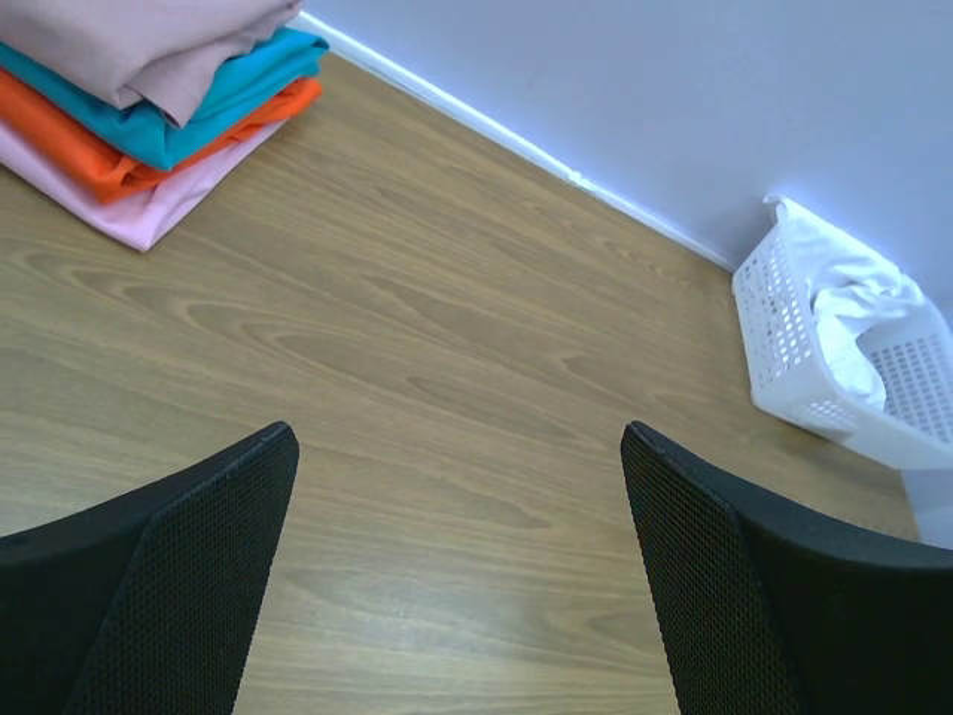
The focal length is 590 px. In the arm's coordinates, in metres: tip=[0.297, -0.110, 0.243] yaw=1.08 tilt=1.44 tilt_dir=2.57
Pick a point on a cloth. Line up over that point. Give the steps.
Cloth: pixel (157, 51)
Where the gripper would land: (254, 585)
Gap right in the image ≈ -0.120 m
Gap up in the image ≈ 0.236 m
Image right, in the arm's axes = (cos(yaw), sin(yaw)) = (cos(1.08), sin(1.08)) = (0.471, 0.882)
Image up, in the arm's axes = (-sin(yaw), cos(yaw)) = (-0.882, 0.471)
Move = gap right · image right + gap up · image up = -0.120 · (0.471, 0.882) + 0.236 · (-0.882, 0.471) = (-0.265, 0.005) m
Target = tip + move = (0.297, -0.110) + (-0.265, 0.005) = (0.032, -0.105) m
Length of the move = √((-0.265)² + 0.005²) = 0.265 m
Lined up before the move (within 0.02 m)? 0.265 ≥ 0.02, so no
